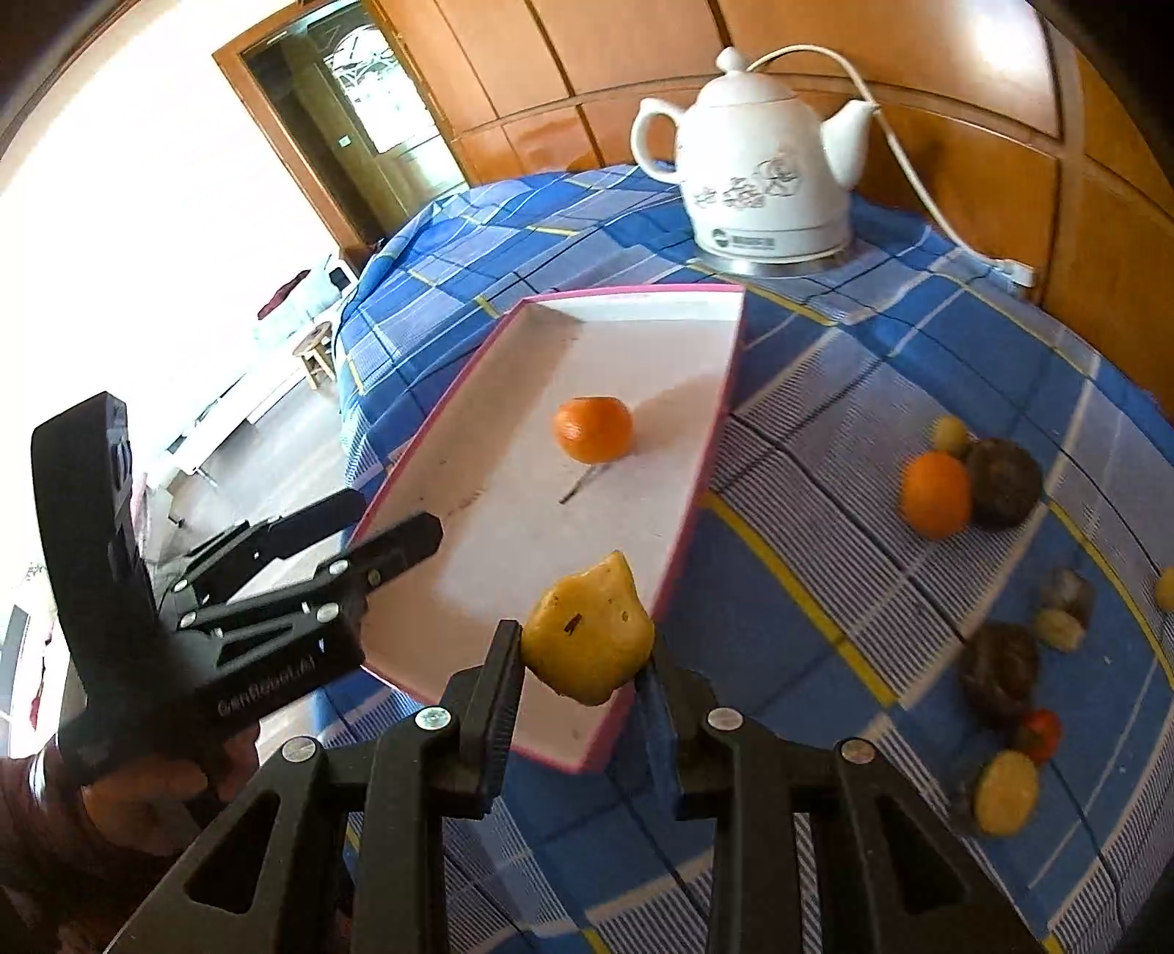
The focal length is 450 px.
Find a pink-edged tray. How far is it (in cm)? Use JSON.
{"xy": [486, 465], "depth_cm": 28.3}
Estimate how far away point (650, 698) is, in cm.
9.0
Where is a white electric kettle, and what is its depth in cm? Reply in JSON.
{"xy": [764, 177], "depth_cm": 23.7}
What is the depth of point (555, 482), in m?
0.254
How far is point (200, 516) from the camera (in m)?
1.761
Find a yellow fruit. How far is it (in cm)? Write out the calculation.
Position in the image: (588, 634)
Endpoints: (540, 679), (636, 591)
Apparent span = √((636 - 540)² + (679 - 591)²) = 130 px
Physical span ≈ 3.2 cm
Depth = focal length × physical span / apparent span = 450 × 3.2 / 130 = 11.1 cm
